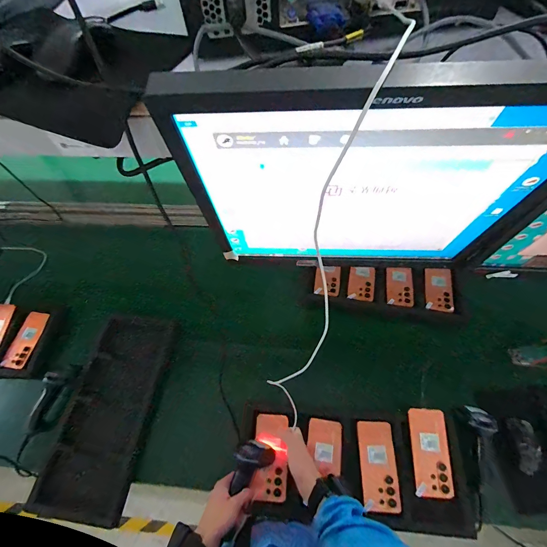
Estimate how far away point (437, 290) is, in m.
0.914
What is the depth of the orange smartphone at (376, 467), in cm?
65.5
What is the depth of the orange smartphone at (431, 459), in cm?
65.1
